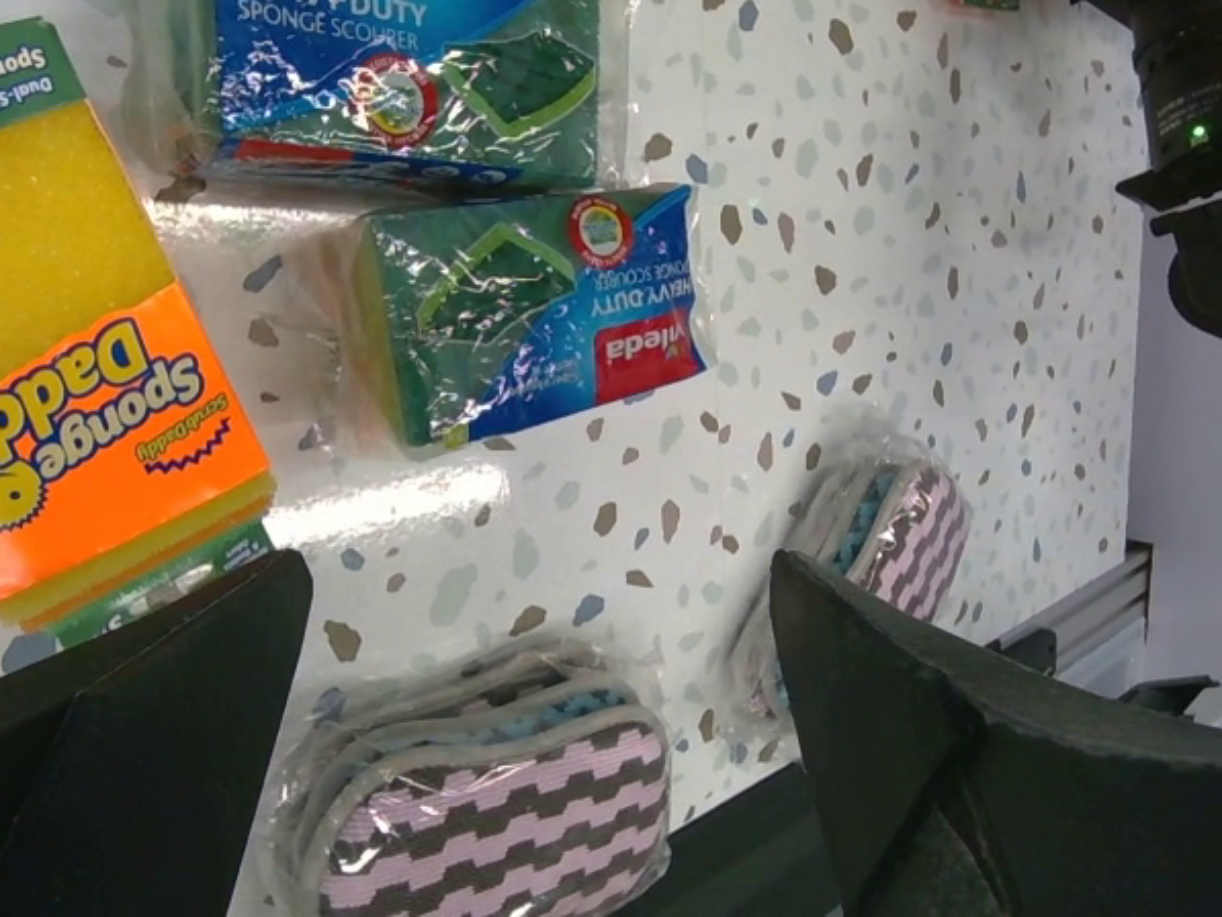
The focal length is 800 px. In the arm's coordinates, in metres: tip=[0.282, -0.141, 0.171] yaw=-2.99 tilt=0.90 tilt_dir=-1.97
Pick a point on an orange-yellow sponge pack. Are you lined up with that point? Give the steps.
Orange-yellow sponge pack: pixel (66, 416)
Spot straight below the gripper: (299, 460)
Offset right in the picture ≈ -0.070 m
Offset up in the picture ≈ 0.025 m
Picture right, in the arm's axes = (cos(yaw), sin(yaw)) = (cos(-2.99), sin(-2.99)) = (-0.989, -0.151)
Picture up, in the arm's axes = (-sin(yaw), cos(yaw)) = (0.151, -0.989)
Move = offset right × picture right + offset up × picture up = -0.070 × (-0.989, -0.151) + 0.025 × (0.151, -0.989) = (0.073, -0.014) m
Target = tip + move = (0.282, -0.141) + (0.073, -0.014) = (0.355, -0.155) m
Distance to move = √(0.073² + (-0.014)²) = 0.074 m
Lined up (within 0.02 m)? 0.074 ≥ 0.02, so no
